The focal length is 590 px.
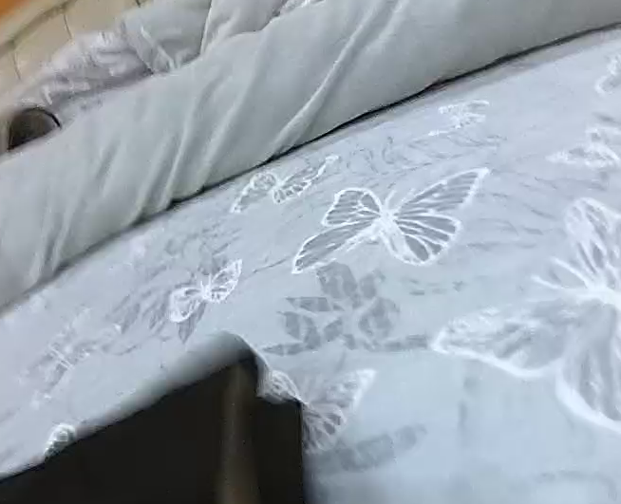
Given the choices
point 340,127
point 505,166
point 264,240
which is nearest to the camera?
point 505,166

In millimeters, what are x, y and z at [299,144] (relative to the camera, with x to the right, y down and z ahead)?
(-13, -124, 673)

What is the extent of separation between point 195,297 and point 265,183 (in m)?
0.189

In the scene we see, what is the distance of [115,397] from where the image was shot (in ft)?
1.302

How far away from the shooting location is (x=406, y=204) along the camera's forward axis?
43.8 cm

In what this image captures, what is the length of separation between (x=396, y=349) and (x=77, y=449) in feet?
0.570

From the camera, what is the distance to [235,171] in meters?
0.671

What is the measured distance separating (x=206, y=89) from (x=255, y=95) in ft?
0.219

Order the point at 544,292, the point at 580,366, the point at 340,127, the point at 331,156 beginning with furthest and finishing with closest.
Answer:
the point at 340,127 → the point at 331,156 → the point at 544,292 → the point at 580,366

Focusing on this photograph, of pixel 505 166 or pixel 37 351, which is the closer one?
pixel 505 166

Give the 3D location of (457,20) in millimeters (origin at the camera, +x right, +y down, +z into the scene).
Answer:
(153, -259, 595)

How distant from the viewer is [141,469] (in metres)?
0.233

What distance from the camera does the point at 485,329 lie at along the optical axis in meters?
0.289

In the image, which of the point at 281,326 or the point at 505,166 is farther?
the point at 505,166

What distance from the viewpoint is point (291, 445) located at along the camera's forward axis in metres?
0.244

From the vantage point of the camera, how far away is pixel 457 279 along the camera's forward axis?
1.094 feet

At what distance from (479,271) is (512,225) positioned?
0.156ft

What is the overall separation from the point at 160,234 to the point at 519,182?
393 millimetres

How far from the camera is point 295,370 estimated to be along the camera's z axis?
0.330 m

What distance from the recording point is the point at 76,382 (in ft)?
1.459

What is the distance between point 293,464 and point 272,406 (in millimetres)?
33

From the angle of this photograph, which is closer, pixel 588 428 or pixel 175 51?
pixel 588 428

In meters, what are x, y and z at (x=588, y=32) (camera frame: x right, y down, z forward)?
(0.320, -0.280, 0.618)
